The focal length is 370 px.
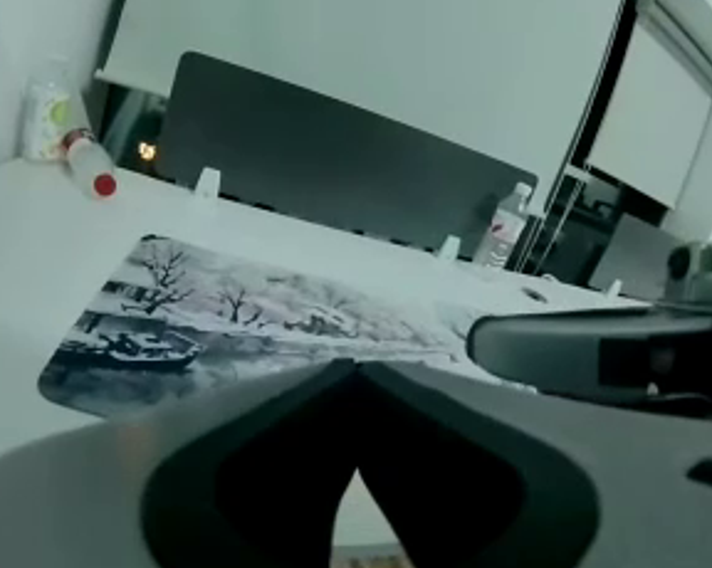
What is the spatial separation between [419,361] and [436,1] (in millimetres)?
789

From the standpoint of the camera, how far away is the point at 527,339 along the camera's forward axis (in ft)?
0.510

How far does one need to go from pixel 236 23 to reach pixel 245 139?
0.953ft

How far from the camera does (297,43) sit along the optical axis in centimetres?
68.5

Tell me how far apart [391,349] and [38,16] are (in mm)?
739

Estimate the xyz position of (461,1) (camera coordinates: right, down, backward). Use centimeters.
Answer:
(26.0, -66.3, -70.2)

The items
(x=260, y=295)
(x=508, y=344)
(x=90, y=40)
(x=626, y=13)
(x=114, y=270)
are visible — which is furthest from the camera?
(x=626, y=13)

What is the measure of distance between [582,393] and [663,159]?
1668mm

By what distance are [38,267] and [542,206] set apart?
1.210 m

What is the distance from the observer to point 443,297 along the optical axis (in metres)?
0.654

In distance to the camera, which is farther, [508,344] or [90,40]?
[90,40]

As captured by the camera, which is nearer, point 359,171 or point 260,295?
point 260,295

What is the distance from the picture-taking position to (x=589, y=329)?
0.141m

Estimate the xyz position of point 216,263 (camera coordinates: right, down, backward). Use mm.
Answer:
(-188, -24, -489)

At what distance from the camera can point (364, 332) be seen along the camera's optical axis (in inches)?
18.94

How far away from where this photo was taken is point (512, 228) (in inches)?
29.44

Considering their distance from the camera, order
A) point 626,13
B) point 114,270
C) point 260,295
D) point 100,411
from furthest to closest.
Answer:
point 626,13
point 260,295
point 114,270
point 100,411

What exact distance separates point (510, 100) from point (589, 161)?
47.1cm

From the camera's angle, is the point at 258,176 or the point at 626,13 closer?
the point at 258,176

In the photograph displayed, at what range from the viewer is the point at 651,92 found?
1.042 m

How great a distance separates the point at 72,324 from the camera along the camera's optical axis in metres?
0.303

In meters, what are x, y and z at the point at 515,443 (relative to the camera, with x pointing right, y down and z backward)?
(0.028, 0.029, -0.064)

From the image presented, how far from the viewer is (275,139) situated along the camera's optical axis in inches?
24.61
